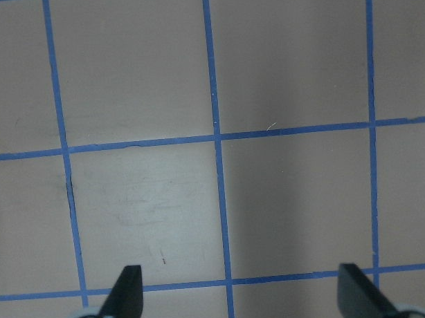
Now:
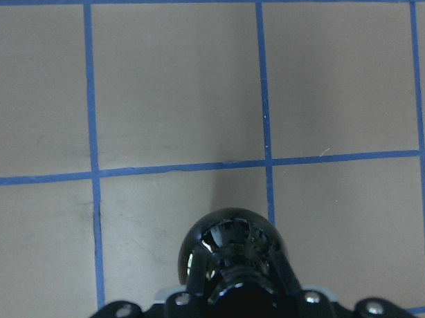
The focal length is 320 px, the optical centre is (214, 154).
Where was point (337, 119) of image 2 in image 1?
[284, 94]
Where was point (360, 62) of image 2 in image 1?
[310, 35]
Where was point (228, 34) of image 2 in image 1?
[175, 16]
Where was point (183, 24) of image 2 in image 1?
[133, 9]
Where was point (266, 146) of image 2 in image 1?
[214, 122]
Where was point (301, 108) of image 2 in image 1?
[248, 84]
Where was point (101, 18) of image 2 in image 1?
[58, 9]
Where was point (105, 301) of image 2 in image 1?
[82, 255]
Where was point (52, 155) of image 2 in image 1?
[28, 135]
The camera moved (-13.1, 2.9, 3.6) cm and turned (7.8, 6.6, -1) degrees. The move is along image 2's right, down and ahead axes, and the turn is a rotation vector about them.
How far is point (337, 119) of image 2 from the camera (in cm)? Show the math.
Same point in image 1: (284, 94)
Lens distortion: small
Without the rotation = (284, 94) rotated by (-7.8, -6.6, 1) degrees = (246, 140)
Parallax in x = 246 - 337 = -91 px
Pixels from centre = 246 - 214 = 32 px
Depth = (focal length * move right - pixels from centre * move ahead) / parallax = (320 * (-13.1) - 32 * 3.6) / (-91) = (-4192 - 115.2) / (-91) = -4307.2 / (-91) = 47.3 cm
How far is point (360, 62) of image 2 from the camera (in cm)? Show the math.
Same point in image 1: (310, 35)
Lens distortion: small
Without the rotation = (310, 35) rotated by (-7.8, -6.6, 1) degrees = (270, 86)
Parallax in x = 270 - 360 = -90 px
Pixels from centre = 270 - 214 = 56 px
Depth = (focal length * move right - pixels from centre * move ahead) / parallax = (320 * (-13.1) - 56 * 3.6) / (-90) = (-4192 - 201.6) / (-90) = -4393.6 / (-90) = 48.8 cm
